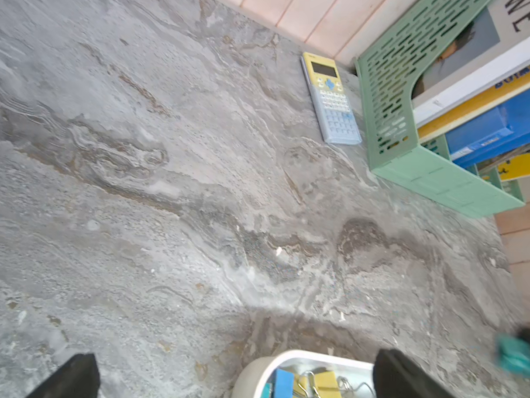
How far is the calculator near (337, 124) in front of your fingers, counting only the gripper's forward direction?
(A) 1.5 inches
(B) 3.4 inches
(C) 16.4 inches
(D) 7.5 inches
C
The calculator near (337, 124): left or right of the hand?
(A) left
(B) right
B
